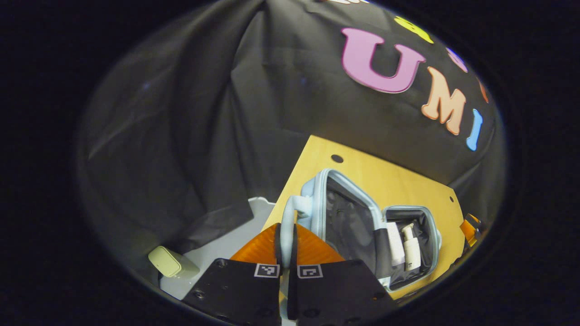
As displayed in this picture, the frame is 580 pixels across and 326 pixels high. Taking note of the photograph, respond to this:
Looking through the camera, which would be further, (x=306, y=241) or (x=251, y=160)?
(x=251, y=160)

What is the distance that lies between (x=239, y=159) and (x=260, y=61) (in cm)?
50.7

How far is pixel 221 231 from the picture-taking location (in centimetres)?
70.3

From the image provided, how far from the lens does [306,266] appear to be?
0.06 meters

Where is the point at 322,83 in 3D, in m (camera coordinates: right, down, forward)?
(0.122, -0.340, 0.437)

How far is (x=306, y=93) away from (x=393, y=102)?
346 mm

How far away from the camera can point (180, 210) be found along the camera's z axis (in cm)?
45.7

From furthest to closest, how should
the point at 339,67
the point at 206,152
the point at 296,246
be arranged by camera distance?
the point at 206,152 > the point at 339,67 > the point at 296,246

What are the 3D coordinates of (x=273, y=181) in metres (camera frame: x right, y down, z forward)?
(-0.093, 0.105, 0.868)

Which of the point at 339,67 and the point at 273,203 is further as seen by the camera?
the point at 273,203

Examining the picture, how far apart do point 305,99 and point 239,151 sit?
0.40 metres

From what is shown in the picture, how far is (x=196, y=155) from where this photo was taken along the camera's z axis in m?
0.46

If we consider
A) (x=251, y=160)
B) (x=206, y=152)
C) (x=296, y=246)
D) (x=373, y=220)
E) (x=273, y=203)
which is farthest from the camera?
(x=273, y=203)

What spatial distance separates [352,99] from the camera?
1.473ft

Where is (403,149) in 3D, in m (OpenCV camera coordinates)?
(0.518, -0.085, 0.508)

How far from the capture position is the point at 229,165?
0.61 m

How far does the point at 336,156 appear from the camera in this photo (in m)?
0.54

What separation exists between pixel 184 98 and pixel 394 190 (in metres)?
0.80

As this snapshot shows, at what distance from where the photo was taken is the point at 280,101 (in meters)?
0.53

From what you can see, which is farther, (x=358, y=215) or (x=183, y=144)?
(x=183, y=144)

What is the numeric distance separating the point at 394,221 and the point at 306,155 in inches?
15.20

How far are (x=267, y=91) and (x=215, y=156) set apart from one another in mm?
362

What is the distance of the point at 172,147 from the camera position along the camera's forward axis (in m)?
0.35
